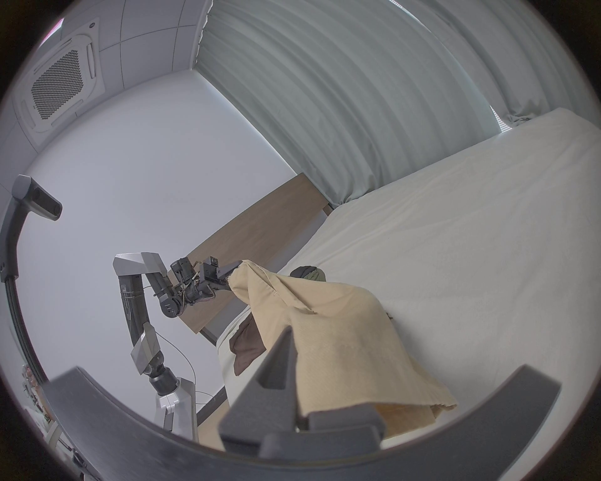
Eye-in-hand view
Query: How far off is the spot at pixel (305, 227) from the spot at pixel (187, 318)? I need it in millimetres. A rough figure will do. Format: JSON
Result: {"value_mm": 1068}
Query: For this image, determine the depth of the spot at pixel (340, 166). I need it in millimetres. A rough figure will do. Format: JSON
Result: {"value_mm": 1231}
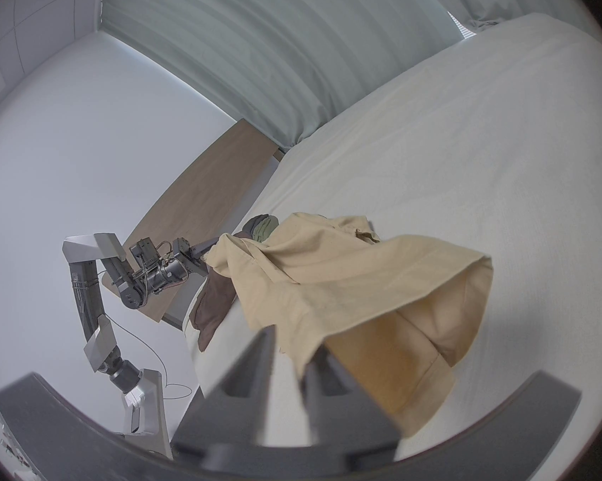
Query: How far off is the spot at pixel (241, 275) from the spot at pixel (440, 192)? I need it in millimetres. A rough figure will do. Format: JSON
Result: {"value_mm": 312}
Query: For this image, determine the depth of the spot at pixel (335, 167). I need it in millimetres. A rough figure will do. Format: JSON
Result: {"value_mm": 553}
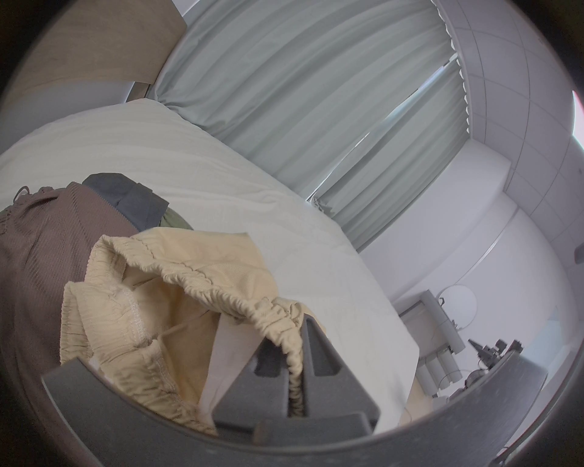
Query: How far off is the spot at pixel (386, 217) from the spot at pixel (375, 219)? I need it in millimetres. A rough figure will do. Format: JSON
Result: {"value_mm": 208}
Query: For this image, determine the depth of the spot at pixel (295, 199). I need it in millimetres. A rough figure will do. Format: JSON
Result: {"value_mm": 1119}
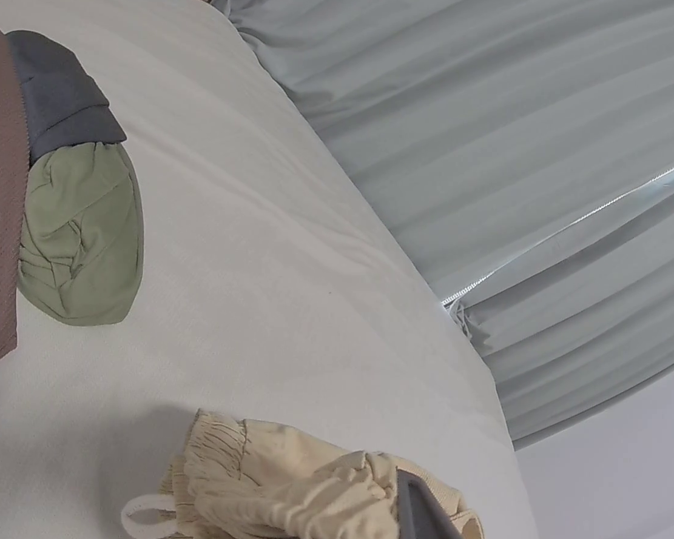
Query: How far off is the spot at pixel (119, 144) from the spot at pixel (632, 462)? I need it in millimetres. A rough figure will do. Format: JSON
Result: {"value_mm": 2464}
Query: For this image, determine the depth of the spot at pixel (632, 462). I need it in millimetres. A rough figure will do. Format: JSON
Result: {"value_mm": 1141}
